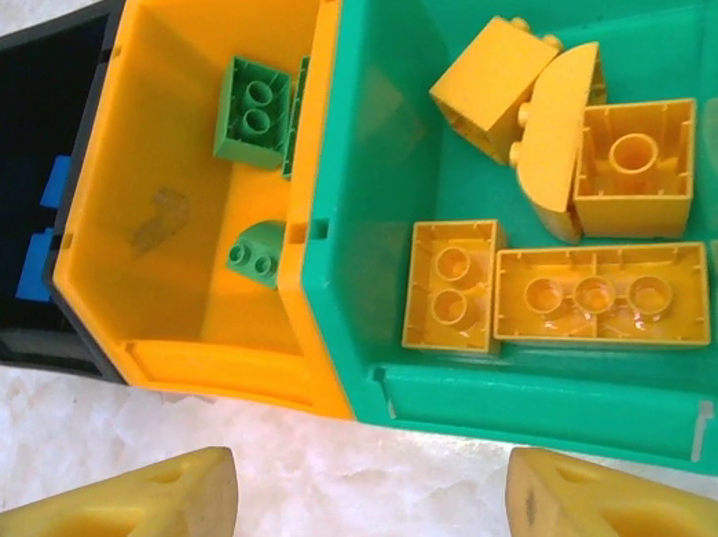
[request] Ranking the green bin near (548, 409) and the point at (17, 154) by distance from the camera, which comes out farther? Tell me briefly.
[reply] I'd go with the point at (17, 154).
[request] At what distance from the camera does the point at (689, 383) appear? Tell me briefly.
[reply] 148 millimetres from the camera.
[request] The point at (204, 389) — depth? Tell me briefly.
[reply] Approximately 229 millimetres.
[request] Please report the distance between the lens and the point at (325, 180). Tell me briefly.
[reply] It's about 166 millimetres away.
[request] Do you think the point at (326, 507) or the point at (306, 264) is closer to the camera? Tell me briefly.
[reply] It's the point at (306, 264).
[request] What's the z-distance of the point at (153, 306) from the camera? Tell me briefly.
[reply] Approximately 252 millimetres.
